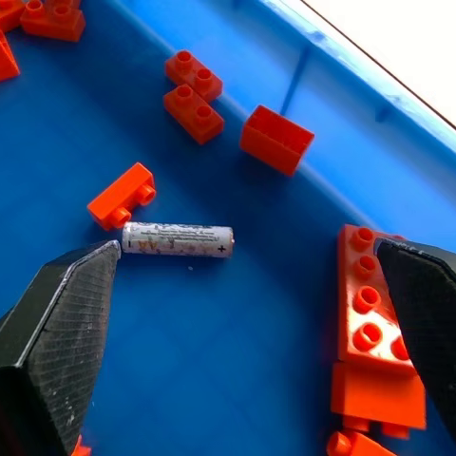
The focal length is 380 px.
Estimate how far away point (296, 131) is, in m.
0.168
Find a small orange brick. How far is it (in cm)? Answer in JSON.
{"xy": [121, 197], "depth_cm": 15.9}
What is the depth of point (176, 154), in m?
0.186
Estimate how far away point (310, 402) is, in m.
0.143
